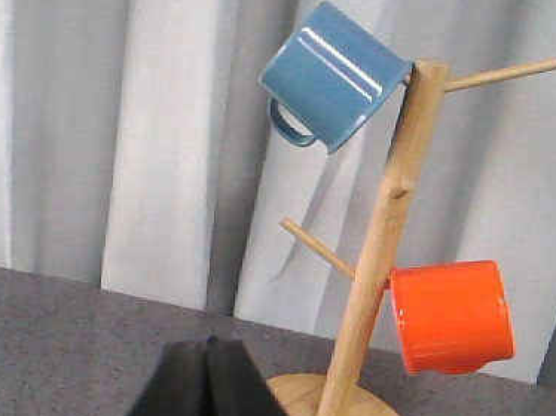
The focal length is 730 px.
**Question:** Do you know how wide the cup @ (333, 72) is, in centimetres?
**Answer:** 6.7

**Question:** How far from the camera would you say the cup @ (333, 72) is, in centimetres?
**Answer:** 42.9

